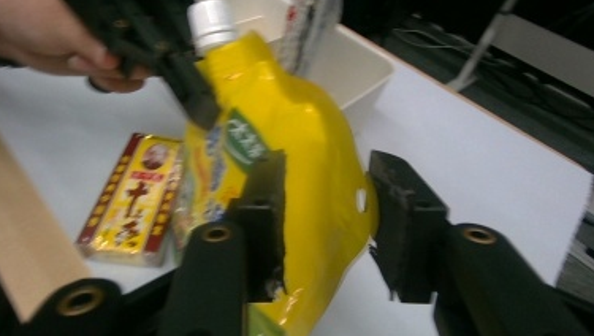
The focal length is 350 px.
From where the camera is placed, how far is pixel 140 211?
0.271 m

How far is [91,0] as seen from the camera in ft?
0.592

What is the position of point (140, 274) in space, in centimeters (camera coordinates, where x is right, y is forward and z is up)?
(-12.0, 26.2, -8.2)

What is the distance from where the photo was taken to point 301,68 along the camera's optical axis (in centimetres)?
26.9

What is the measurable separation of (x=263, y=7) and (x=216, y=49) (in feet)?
0.964

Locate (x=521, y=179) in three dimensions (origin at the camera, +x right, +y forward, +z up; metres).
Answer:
(0.268, 0.411, -0.014)

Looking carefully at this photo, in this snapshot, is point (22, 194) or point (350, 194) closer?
point (350, 194)

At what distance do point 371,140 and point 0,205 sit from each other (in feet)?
1.194

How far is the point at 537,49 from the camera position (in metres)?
1.475

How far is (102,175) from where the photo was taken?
1.032ft

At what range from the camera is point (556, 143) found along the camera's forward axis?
5.239ft

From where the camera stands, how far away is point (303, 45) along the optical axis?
255 mm

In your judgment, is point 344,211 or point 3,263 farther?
point 3,263

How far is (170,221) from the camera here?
10.70 inches

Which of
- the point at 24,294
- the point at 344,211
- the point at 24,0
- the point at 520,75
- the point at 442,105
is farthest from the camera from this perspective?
the point at 520,75

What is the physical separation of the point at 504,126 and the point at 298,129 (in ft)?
1.484

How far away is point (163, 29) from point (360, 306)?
24.8 cm

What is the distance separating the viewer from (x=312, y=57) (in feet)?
0.864

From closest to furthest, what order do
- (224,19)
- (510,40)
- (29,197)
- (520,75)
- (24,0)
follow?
(224,19) → (24,0) → (29,197) → (510,40) → (520,75)

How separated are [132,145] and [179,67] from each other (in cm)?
16.2

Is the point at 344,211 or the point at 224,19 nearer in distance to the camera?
the point at 344,211

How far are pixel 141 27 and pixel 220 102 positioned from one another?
0.064 m

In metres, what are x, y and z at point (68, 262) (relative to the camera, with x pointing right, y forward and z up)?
(-0.175, 0.260, -0.072)
